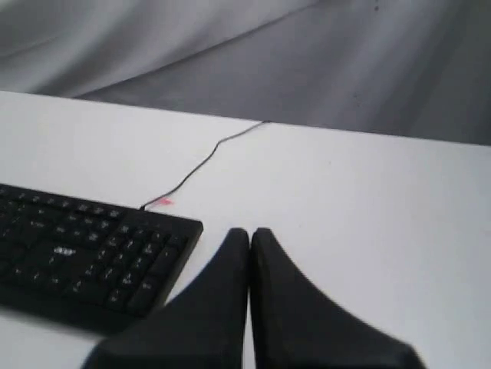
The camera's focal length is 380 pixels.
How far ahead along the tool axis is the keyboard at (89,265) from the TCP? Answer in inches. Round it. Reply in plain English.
The approach-axis offset between the TCP and the keyboard at (89,265) is 7 inches.
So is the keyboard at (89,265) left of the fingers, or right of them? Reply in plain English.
To bring the tool in line with the keyboard at (89,265), nudge it left.
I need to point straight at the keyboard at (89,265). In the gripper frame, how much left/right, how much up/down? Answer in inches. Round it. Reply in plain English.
Aligning the claw with the keyboard at (89,265) in the end effector's frame takes 5 inches to the left and 5 inches down.
